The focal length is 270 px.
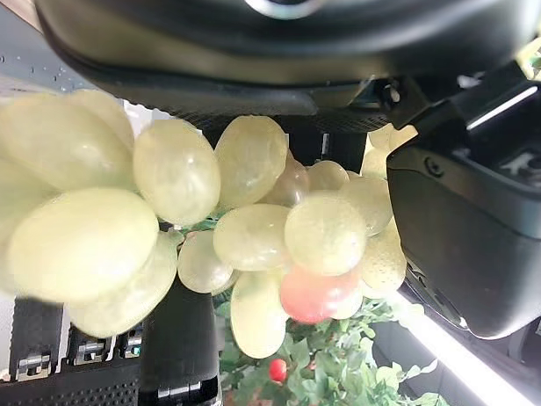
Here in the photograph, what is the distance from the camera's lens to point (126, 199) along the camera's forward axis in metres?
0.074

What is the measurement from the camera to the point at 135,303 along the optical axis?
7.8 cm

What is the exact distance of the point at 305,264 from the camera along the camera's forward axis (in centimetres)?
7.9

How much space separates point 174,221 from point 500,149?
0.262 feet

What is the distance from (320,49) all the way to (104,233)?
64 millimetres

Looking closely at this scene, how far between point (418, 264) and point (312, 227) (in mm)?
35

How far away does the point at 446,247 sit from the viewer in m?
0.066

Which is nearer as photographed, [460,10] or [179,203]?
[460,10]

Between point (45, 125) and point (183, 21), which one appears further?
point (45, 125)

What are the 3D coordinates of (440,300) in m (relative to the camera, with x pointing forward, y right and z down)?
(0.077, 0.050, 0.029)

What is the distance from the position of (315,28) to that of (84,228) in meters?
0.067

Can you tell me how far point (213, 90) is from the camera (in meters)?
0.055

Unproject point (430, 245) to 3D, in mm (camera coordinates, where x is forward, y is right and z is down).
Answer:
(71, 43, 11)

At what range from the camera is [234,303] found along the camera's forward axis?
0.102m

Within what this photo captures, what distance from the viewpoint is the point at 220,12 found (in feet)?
0.149

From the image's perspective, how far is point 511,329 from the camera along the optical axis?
0.205ft

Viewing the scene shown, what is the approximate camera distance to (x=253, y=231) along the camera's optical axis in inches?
3.27

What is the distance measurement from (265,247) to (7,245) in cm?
6.7

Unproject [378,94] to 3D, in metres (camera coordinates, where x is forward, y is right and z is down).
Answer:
(0.062, 0.025, -0.025)
